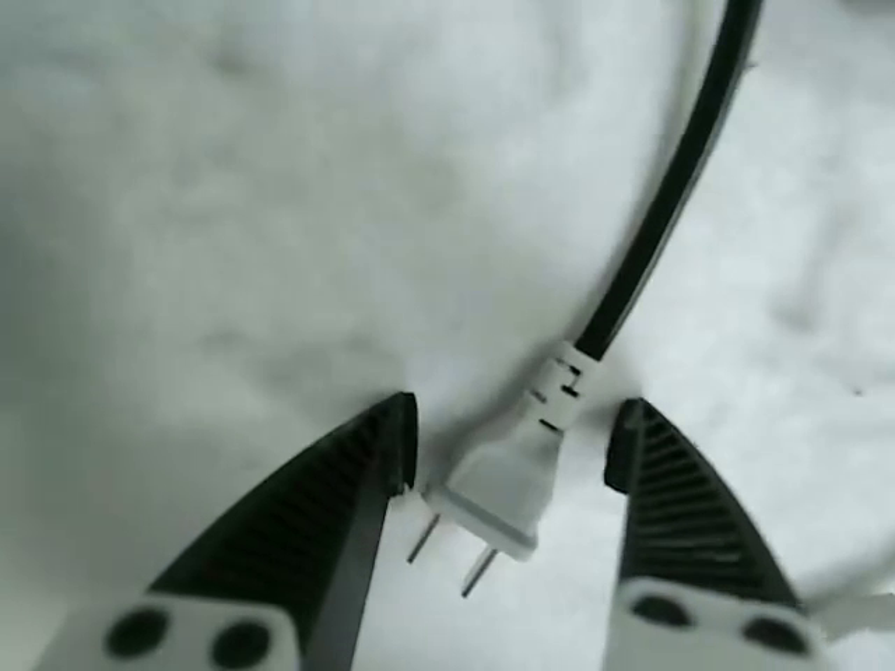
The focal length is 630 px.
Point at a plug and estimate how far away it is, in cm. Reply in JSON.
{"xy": [495, 488], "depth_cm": 12.1}
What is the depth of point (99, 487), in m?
0.136
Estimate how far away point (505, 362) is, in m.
0.120
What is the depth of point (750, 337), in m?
0.116
